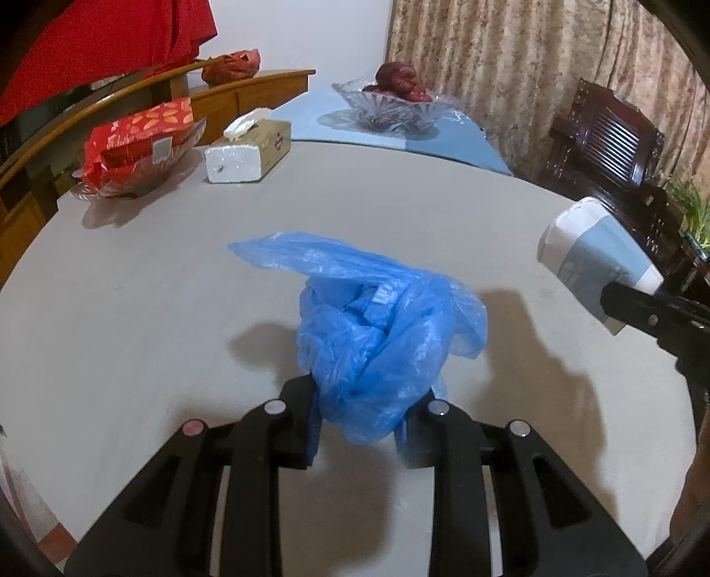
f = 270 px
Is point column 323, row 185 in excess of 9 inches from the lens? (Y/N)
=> Y
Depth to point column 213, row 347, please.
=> It's about 6.9 inches away.
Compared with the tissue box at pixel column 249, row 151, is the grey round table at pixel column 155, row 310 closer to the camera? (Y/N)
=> Y
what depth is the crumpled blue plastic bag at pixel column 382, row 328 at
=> The camera is 3.5 inches from the crumpled blue plastic bag at pixel column 382, row 328.
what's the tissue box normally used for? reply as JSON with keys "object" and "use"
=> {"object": "tissue box", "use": "holding and dispensing tissues"}
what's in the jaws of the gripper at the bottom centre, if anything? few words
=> a crumpled blue plastic bag
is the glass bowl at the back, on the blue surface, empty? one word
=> No
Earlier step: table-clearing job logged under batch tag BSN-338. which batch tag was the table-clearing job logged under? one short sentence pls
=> The job was logged under batch tag BSN-338.
